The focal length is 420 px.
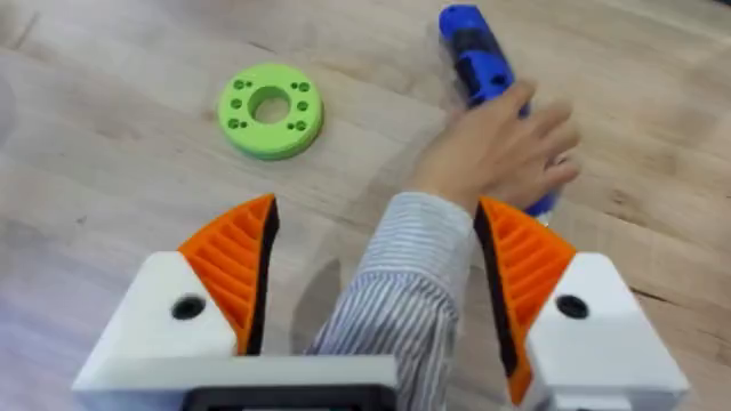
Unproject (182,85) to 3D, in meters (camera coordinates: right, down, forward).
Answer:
(-0.168, -0.102, 0.372)

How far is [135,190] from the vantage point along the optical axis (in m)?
0.39

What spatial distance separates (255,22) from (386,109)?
135mm

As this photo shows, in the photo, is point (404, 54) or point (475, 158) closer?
point (475, 158)

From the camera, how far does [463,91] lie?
0.37 meters

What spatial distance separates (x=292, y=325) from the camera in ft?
1.37

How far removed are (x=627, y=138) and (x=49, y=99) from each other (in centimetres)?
52.2

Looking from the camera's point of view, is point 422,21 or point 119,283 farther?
point 119,283

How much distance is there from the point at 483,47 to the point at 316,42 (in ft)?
0.46

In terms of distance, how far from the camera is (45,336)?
1.335 ft

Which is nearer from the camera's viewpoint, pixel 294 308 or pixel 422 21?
pixel 422 21

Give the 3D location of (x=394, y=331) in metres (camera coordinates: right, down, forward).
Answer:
(0.012, 0.064, 0.202)

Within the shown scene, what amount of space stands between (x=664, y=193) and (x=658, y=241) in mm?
46

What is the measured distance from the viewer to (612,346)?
0.11m

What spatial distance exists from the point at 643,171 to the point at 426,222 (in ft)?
0.84

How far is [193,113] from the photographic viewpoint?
37.7 centimetres

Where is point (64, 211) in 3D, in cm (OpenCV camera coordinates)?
(-29.5, 1.2, 40.2)

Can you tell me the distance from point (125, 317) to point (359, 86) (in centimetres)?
29.1

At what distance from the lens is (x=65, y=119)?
1.255 ft

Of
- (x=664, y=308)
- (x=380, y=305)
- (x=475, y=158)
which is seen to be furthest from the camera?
(x=664, y=308)

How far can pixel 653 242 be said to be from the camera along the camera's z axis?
39.0 cm

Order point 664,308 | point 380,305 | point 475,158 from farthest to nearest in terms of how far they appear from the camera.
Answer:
point 664,308, point 475,158, point 380,305

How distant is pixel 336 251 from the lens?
40.0 cm
